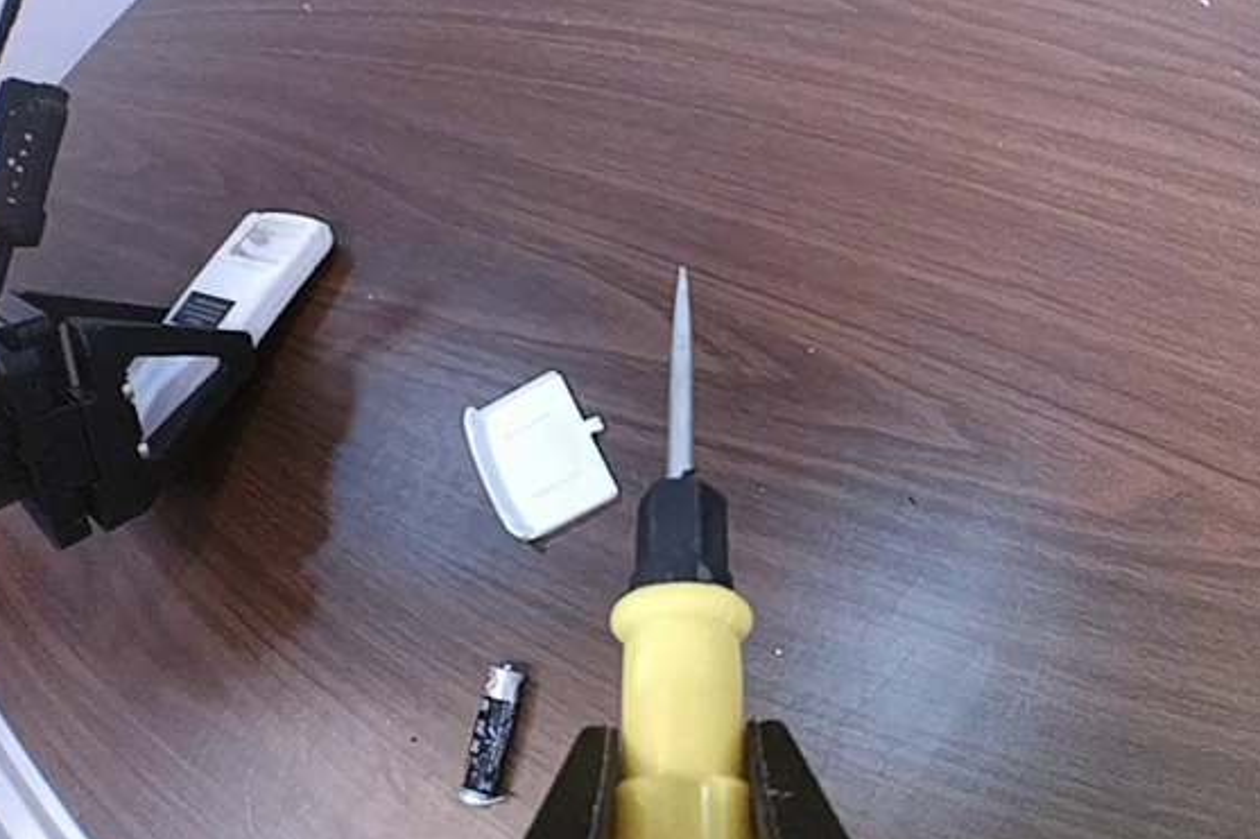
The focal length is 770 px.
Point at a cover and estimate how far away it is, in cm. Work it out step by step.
Pixel: (541, 457)
Opposite edges: (482, 485), (603, 430)
Apparent size = sqrt((603 - 482)^2 + (485 - 430)^2) = 133 px
Actual size: about 4.2 cm
Distance = focal length * actual size / apparent size = 770 * 4.2 / 133 = 24.3 cm
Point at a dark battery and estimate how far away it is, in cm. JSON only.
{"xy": [492, 731], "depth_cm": 19.3}
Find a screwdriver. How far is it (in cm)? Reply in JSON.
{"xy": [682, 647], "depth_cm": 8.8}
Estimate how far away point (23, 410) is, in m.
0.17
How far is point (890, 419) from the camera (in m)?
0.23
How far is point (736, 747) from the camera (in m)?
0.08
